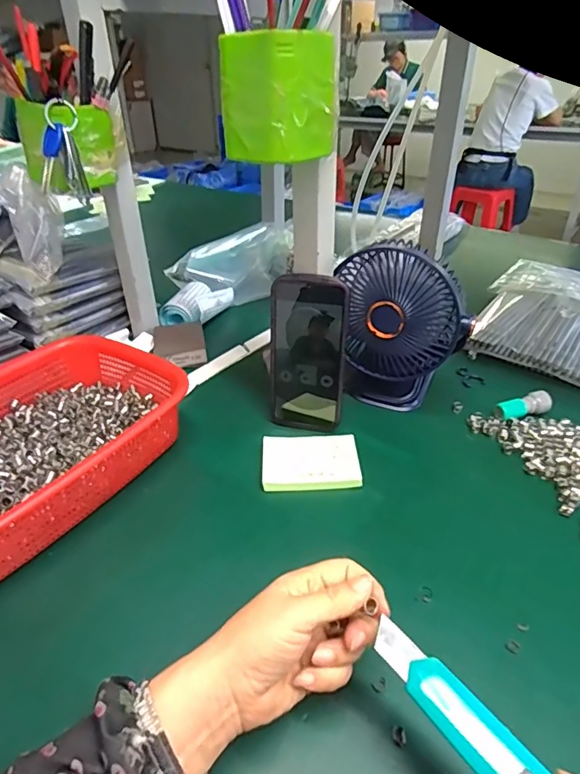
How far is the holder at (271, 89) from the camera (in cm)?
37.2
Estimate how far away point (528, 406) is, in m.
0.539
